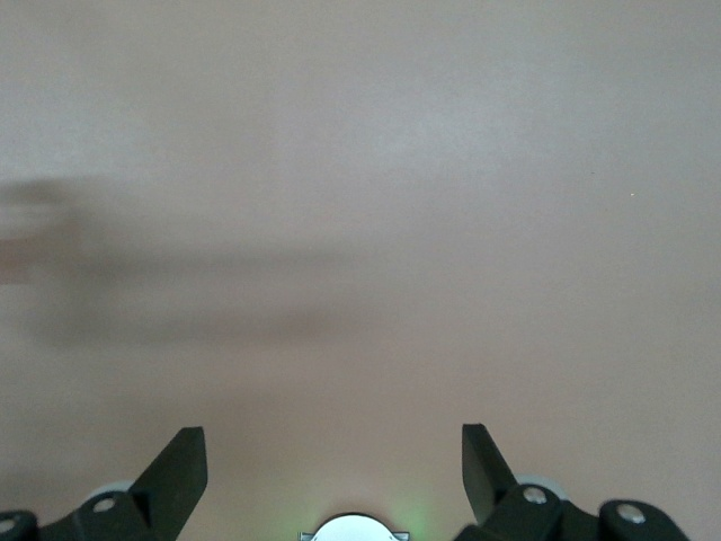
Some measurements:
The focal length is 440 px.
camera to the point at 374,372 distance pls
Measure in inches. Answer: It's 26.4 in away.
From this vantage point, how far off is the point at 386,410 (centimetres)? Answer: Around 68.4 cm.
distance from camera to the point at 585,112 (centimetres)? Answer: 58.6 cm from the camera.
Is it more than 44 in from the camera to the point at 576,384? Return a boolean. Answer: False
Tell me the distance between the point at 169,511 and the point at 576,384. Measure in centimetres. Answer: Approximately 67.8 cm.
